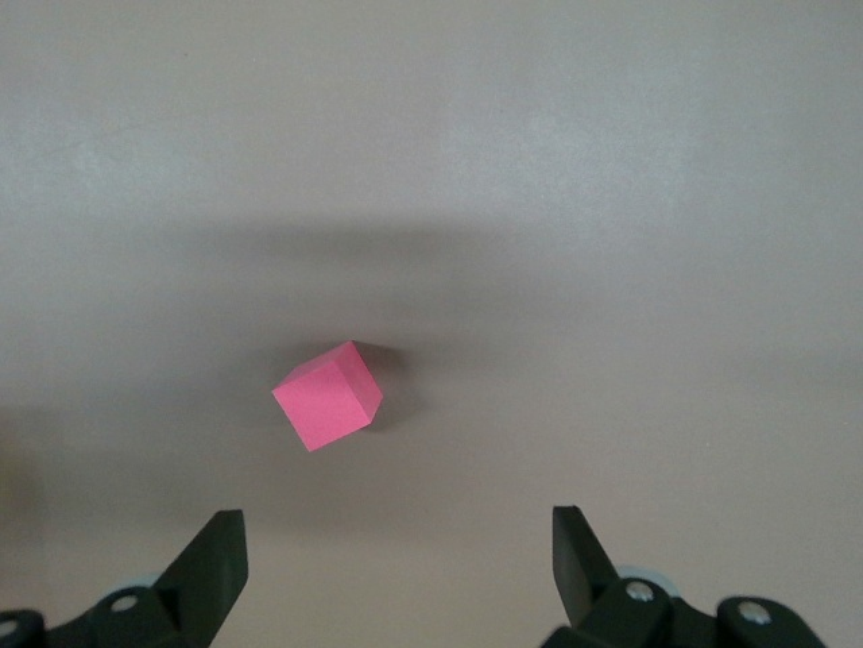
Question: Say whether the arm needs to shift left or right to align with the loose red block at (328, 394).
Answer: Left.

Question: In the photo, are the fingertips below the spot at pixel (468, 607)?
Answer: No.

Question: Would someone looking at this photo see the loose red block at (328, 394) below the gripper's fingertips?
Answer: No.

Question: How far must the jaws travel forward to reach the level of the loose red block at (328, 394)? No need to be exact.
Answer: 0.25 m.

